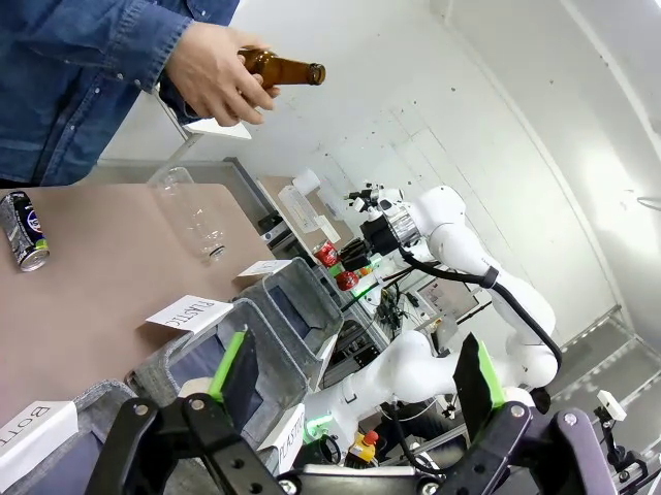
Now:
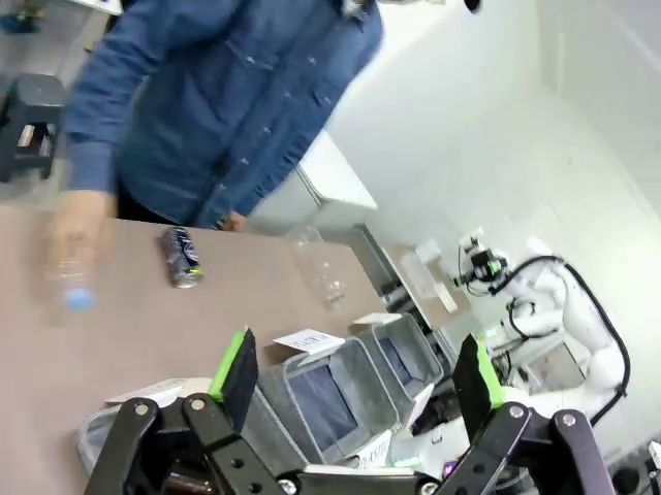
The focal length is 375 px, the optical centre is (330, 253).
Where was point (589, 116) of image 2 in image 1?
[476, 44]
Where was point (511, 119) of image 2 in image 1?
[392, 44]
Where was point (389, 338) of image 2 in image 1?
[279, 286]
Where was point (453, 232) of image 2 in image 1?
[330, 159]
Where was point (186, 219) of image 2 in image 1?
[33, 176]
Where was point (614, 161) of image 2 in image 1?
[500, 89]
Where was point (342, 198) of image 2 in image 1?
[212, 130]
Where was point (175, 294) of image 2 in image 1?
[20, 281]
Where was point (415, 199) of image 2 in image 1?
[289, 127]
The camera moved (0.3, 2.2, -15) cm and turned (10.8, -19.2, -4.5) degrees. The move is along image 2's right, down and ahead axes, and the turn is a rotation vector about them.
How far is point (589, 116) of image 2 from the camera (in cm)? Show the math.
In image 1: (476, 44)
Lens distortion: too large to triangulate
Depth by eye ≈ 254.5 cm
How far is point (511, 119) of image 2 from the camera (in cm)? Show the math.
In image 1: (392, 44)
Lens distortion: too large to triangulate
Depth by eye ≈ 304.7 cm
